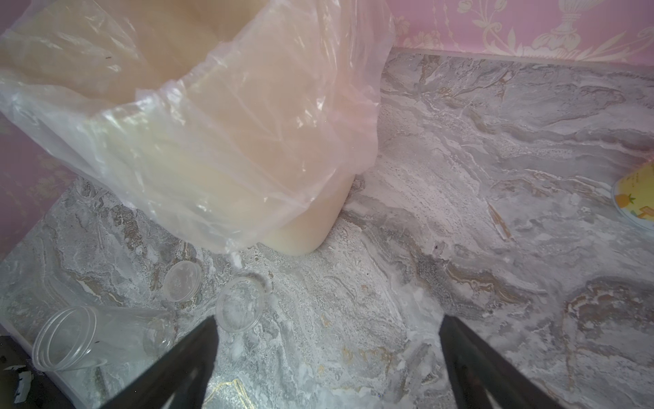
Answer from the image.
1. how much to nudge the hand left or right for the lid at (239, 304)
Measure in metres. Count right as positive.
-0.12
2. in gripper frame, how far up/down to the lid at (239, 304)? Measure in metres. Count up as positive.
-0.17
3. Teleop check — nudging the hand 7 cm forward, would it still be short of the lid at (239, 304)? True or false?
True.
